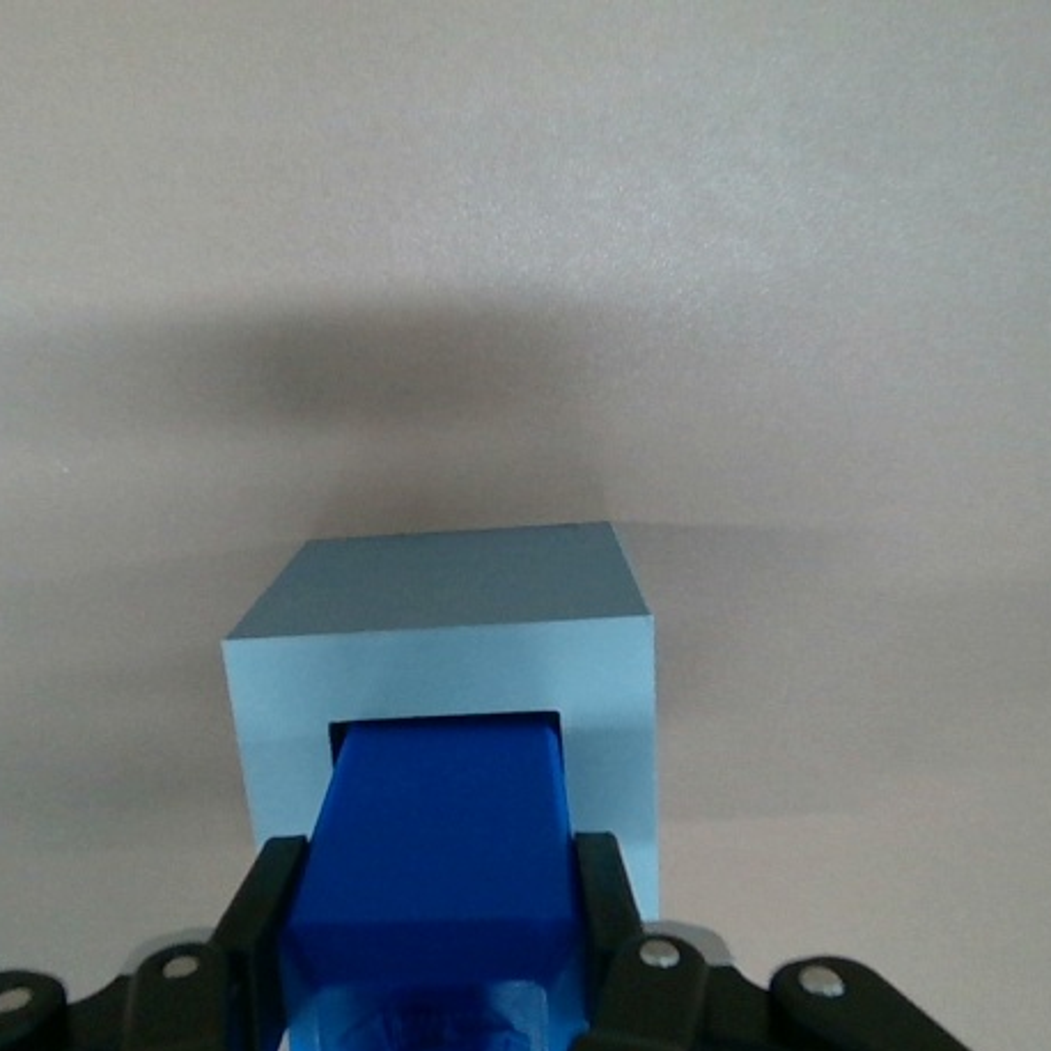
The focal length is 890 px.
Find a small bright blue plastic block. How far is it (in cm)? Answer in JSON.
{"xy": [434, 969], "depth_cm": 12.2}
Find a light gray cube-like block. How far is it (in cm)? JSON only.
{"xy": [510, 618], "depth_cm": 18.9}
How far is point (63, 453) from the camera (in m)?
0.256
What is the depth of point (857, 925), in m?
0.296
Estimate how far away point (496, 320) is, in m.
0.246
